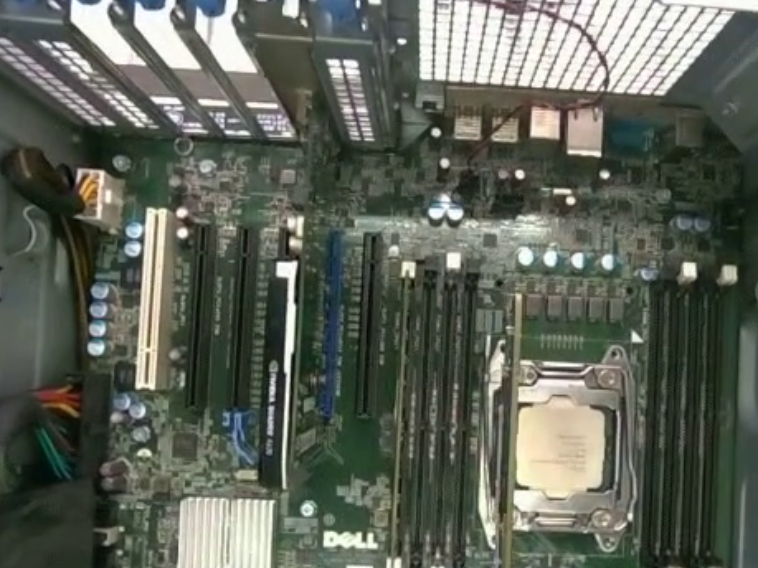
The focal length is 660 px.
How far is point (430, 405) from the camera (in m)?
0.32
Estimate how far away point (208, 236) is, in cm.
31.4
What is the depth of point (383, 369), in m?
0.32
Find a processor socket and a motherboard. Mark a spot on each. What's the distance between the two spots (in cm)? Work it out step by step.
Processor socket: pixel (573, 486), depth ~ 31.9 cm
Motherboard: pixel (342, 337), depth ~ 32.3 cm
Difference in the image plane ~ 13.5 cm
Depth difference = 32.3 - 31.9 = 0.4 cm
Distance = sqrt(difference in the image plane**2 + depth difference**2) = sqrt(13.5**2 + 0.4**2) = 13.5 cm
